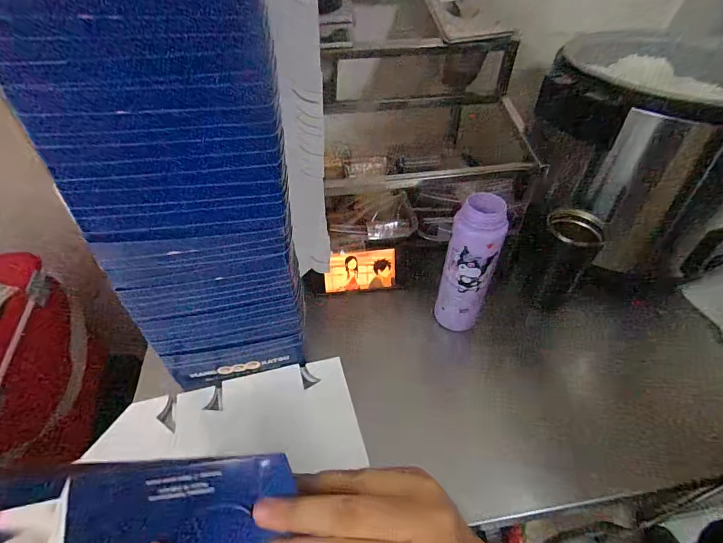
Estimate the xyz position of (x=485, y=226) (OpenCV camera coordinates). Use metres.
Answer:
(0.158, -0.058, 0.497)

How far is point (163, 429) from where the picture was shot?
1.628ft

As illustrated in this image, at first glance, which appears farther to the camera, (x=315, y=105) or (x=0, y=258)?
(x=0, y=258)

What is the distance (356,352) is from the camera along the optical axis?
2.396ft

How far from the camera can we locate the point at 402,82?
2.282 ft

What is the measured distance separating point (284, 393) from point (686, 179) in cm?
66.4

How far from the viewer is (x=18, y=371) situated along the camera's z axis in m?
0.595

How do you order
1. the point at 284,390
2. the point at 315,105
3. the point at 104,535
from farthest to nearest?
the point at 284,390 > the point at 315,105 > the point at 104,535

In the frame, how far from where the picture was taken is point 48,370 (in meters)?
0.649

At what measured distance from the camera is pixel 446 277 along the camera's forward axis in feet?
1.847

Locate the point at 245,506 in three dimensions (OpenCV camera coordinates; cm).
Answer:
(-6.6, 13.4, 22.1)

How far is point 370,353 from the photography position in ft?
2.395

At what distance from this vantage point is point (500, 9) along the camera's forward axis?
2.508 feet

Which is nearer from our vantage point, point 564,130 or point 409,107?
point 564,130

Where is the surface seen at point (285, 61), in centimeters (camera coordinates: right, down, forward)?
(-7.7, -21.3, 39.4)

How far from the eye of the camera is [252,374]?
54.7 centimetres

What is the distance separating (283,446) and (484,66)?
0.644 metres

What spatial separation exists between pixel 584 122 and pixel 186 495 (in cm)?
67.2

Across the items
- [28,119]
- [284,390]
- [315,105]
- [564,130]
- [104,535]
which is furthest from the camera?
[564,130]

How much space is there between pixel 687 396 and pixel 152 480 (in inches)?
32.18

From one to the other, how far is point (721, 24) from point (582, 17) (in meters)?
0.271

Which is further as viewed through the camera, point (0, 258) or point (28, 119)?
point (0, 258)

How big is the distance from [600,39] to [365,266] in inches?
20.49
